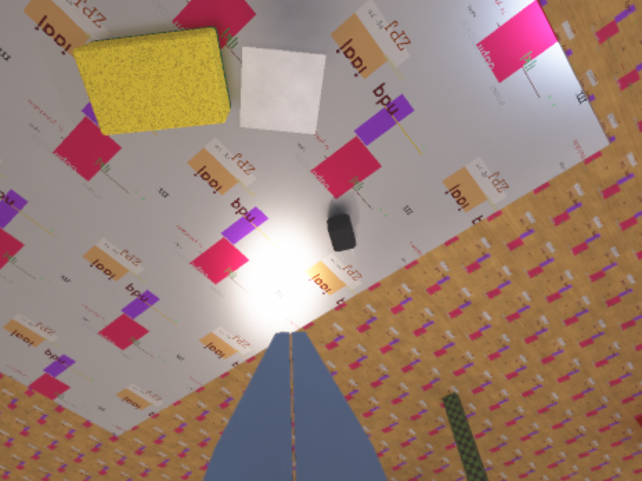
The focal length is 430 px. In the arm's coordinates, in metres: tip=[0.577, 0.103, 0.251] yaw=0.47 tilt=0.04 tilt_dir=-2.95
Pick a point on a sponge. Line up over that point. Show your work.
Sponge: at (155, 80)
Where the gripper would land: (296, 85)
Error right in the picture ≈ -0.115 m
Error up in the picture ≈ 0.015 m
Picture right, in the arm's axes = (cos(yaw), sin(yaw)) = (cos(0.47), sin(0.47)) = (0.892, 0.453)
Picture up, in the arm's axes = (-sin(yaw), cos(yaw)) = (-0.453, 0.892)
Move = error right × picture right + error up × picture up = -0.115 × (0.892, 0.453) + 0.015 × (-0.453, 0.892) = (-0.109, -0.039) m
Goal = tip + move = (0.577, 0.103) + (-0.109, -0.039) = (0.468, 0.064) m
Distance to move = √((-0.109)² + (-0.039)²) = 0.116 m
Already lined up (within 0.02 m)? 0.116 ≥ 0.02, so no
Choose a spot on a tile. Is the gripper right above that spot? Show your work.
Tile: at (281, 89)
Where the gripper would land: (296, 85)
Error right in the picture ≈ -0.014 m
Error up in the picture ≈ -0.003 m
Picture right, in the arm's axes = (cos(yaw), sin(yaw)) = (cos(0.47), sin(0.47)) = (0.892, 0.453)
Picture up, in the arm's axes = (-sin(yaw), cos(yaw)) = (-0.453, 0.892)
Move = error right × picture right + error up × picture up = -0.014 × (0.892, 0.453) + (-0.003) × (-0.453, 0.892) = (-0.011, -0.009) m
Goal = tip + move = (0.577, 0.103) + (-0.011, -0.009) = (0.566, 0.094) m
Distance to move = √((-0.011)² + (-0.009)²) = 0.014 m
Lined up (within 0.02 m)? 0.014 < 0.02, so yes
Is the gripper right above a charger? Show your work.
Charger: at (341, 232)
Where the gripper would land: (296, 85)
Error right in the picture ≈ 0.044 m
Error up in the picture ≈ -0.143 m
Picture right, in the arm's axes = (cos(yaw), sin(yaw)) = (cos(0.47), sin(0.47)) = (0.892, 0.453)
Picture up, in the arm's axes = (-sin(yaw), cos(yaw)) = (-0.453, 0.892)
Move = error right × picture right + error up × picture up = 0.044 × (0.892, 0.453) + (-0.143) × (-0.453, 0.892) = (0.104, -0.108) m
Goal = tip + move = (0.577, 0.103) + (0.104, -0.108) = (0.681, -0.005) m
Distance to move = √(0.104² + (-0.108)²) = 0.150 m
Lined up (within 0.02 m)? 0.150 ≥ 0.02, so no
